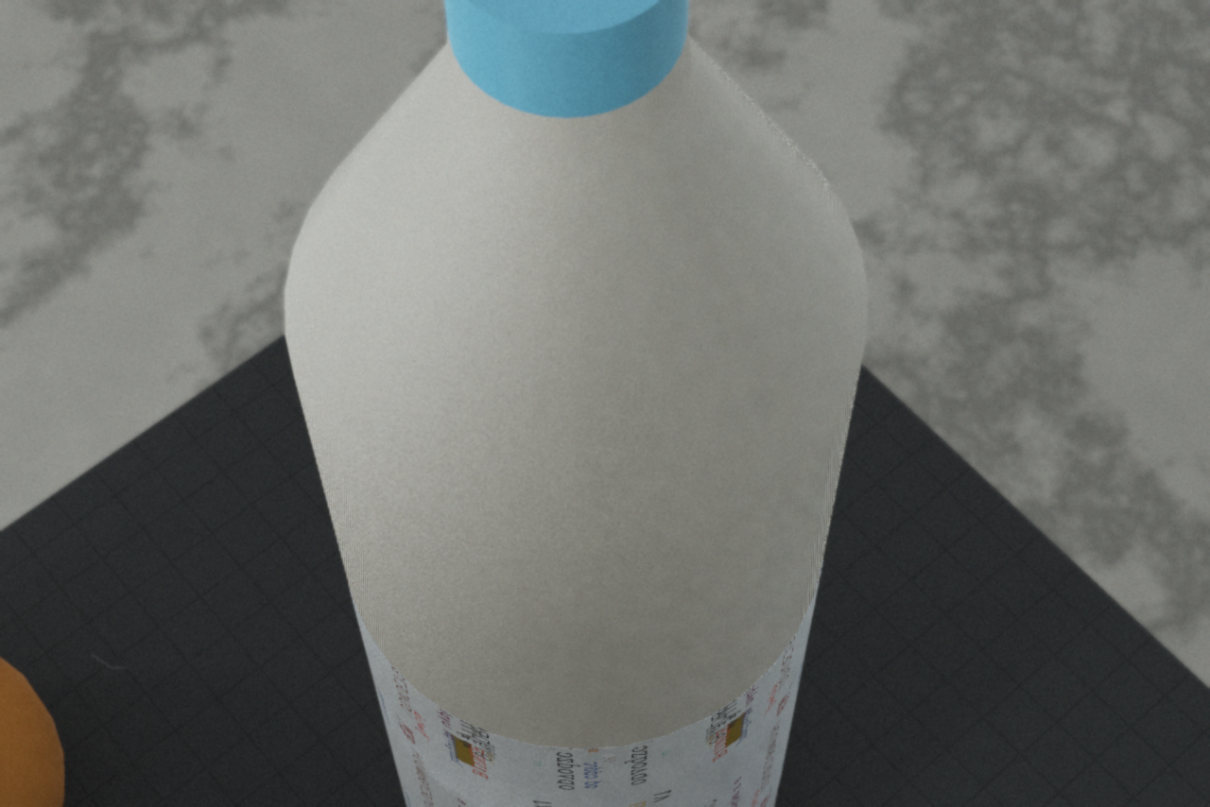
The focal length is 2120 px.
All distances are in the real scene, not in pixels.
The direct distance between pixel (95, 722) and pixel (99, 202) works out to 1.08 metres.
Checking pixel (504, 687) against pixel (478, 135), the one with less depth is pixel (478, 135).
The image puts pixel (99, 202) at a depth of 1.56 metres.
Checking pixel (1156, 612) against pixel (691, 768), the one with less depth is pixel (691, 768).
